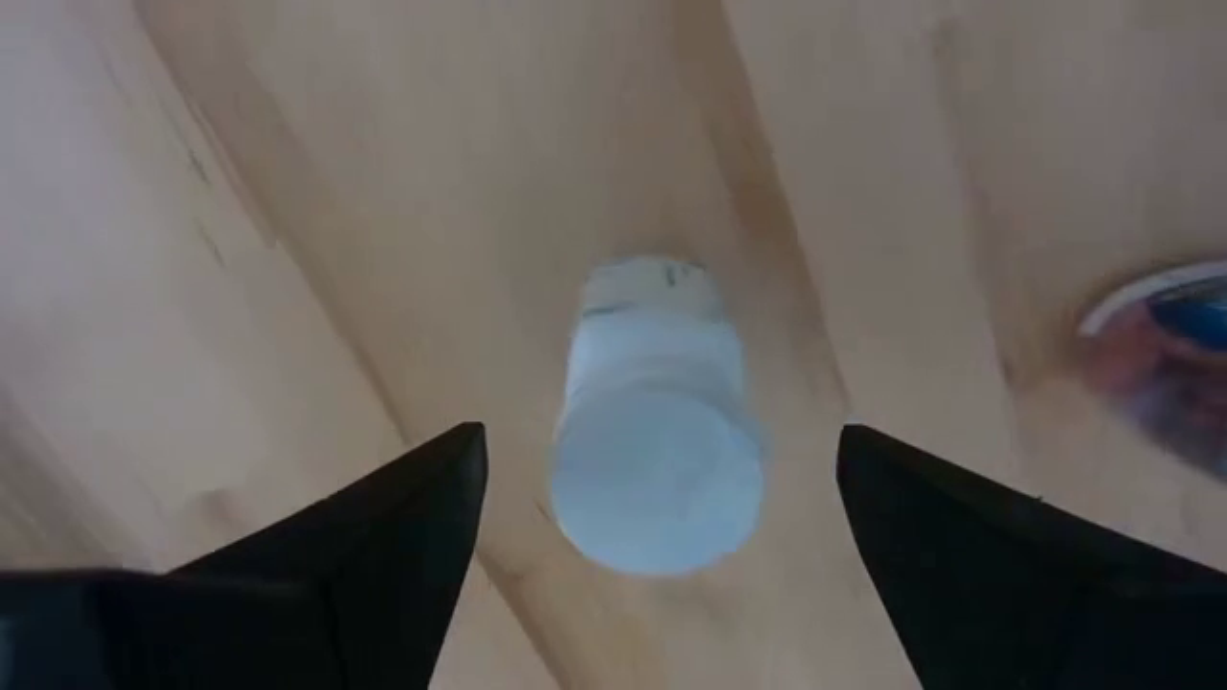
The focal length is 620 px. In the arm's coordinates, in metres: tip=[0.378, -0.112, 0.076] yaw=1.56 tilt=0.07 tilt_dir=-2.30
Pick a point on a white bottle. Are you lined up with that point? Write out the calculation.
White bottle: at (656, 432)
Going straight down, the gripper lands at: (675, 459)
Offset right in the image ≈ -0.003 m
Offset up in the image ≈ 0.007 m
Image right, in the arm's axes = (cos(yaw), sin(yaw)) = (cos(1.56), sin(1.56)) = (0.011, 1.000)
Image up, in the arm's axes = (-sin(yaw), cos(yaw)) = (-1.000, 0.011)
Move = offset right * image right + offset up * image up = -0.003 * (0.011, 1.000) + 0.007 * (-1.000, 0.011) = (-0.007, -0.003) m
Target = tip + move = (0.378, -0.112) + (-0.007, -0.003) = (0.371, -0.115) m
Distance to move = sqrt((-0.007)^2 + (-0.003)^2) = 0.008 m
Lined up (within 0.02 m)? 0.008 < 0.02, so yes
